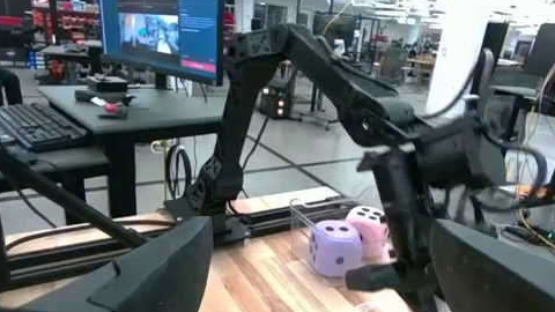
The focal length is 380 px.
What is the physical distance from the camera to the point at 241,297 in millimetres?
615

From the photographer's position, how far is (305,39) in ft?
1.67

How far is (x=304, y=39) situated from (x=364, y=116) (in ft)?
0.51

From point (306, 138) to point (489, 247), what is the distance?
4.70 meters

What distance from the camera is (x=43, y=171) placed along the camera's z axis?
0.89m

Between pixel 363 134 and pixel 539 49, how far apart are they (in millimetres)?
3635

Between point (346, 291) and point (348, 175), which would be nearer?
point (346, 291)

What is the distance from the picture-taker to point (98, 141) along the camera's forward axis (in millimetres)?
978

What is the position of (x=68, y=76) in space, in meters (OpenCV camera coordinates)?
(-2.140, -0.810, 3.936)

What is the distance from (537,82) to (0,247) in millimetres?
3856

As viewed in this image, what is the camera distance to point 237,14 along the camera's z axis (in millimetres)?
5541

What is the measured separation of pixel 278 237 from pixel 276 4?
210.30 inches

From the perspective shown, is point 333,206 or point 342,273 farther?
point 333,206

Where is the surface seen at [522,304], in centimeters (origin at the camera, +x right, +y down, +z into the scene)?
(4.7, 2.8, 6.9)

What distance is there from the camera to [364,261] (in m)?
0.75

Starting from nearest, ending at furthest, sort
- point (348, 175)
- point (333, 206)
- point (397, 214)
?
point (397, 214) → point (333, 206) → point (348, 175)

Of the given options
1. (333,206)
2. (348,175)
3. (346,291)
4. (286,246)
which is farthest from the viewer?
(348,175)

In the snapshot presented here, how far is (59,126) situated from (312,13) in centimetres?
498.8

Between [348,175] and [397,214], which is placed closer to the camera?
[397,214]

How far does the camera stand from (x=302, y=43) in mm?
507

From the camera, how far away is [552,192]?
3.13 metres

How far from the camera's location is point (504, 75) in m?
3.52

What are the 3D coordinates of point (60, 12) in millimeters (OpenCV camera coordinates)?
(-2571, -1707, 4576)
